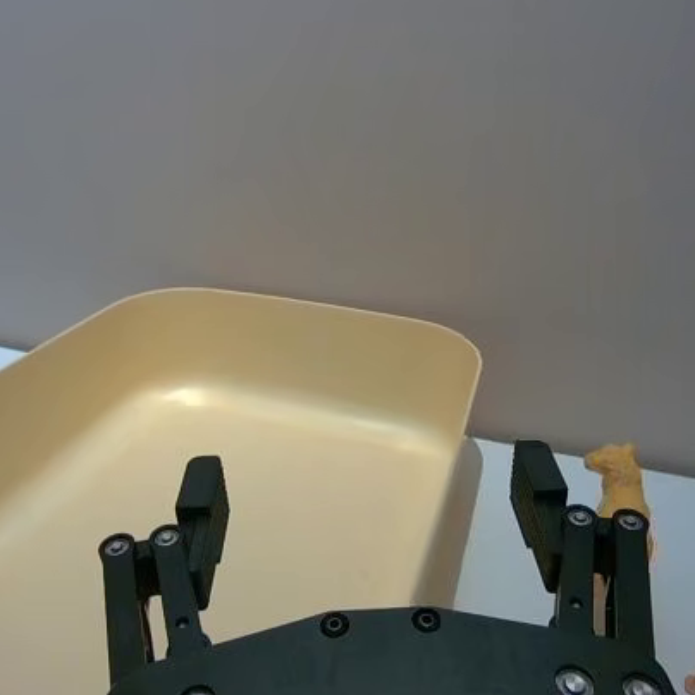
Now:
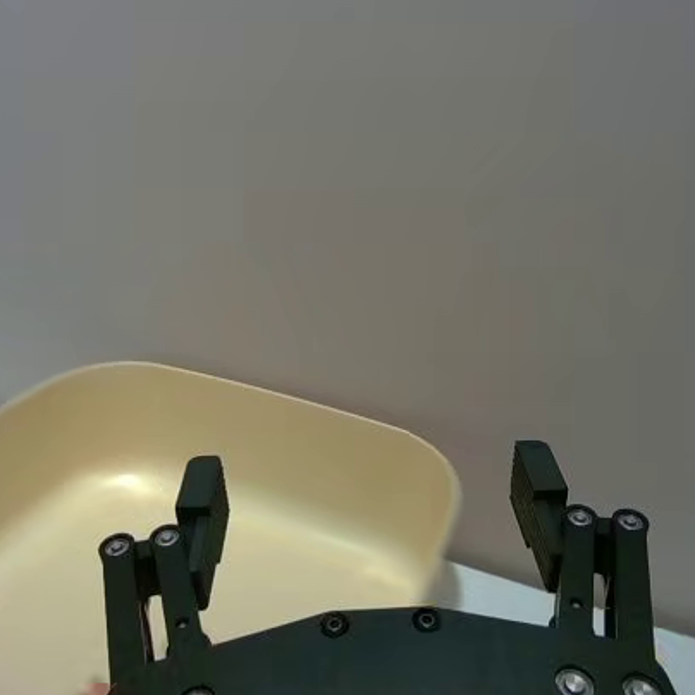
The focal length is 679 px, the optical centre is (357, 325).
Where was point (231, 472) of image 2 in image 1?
[273, 379]
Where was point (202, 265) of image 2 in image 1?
[242, 196]
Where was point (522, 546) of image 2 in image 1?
[529, 420]
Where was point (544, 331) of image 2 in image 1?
[541, 225]
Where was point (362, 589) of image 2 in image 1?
[399, 462]
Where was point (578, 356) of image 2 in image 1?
[570, 244]
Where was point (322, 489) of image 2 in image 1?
[357, 384]
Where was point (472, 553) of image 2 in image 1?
[487, 432]
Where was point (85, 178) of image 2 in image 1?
[133, 125]
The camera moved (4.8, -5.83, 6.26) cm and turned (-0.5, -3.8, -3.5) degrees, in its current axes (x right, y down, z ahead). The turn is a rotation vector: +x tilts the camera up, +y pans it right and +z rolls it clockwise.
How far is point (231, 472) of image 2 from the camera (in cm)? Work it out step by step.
Match in image 1: (273, 379)
Lens distortion: small
Without the rotation = (273, 379) rotated by (0.5, 3.8, 3.5) degrees = (315, 369)
Shift in y = 369 − 472 = -103 px
Pixels from centre = 369 − 325 = 44 px
Depth = (focal length × move down − pixels from centre × move ahead) ÷ shift = (679 × (-5.83) − 44 × 6.26) ÷ (-103) = (-3958.57 − 275.44) ÷ (-103) = -4234.01 ÷ (-103) = 41.1 cm
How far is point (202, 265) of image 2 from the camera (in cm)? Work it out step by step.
Match in image 1: (242, 196)
Lens distortion: small
Without the rotation = (242, 196) rotated by (0.5, 3.8, 3.5) degrees = (296, 186)
Shift in x = 296 − 202 = 94 px
Pixels from centre = 296 − 357 = -61 px
Depth = (focal length × move right − pixels from centre × move ahead) ÷ shift = (679 × 4.8 − (-61) × 6.26) ÷ 94 = (3259.2 − (-381.86)) ÷ 94 = 3641.06 ÷ 94 = 38.7 cm
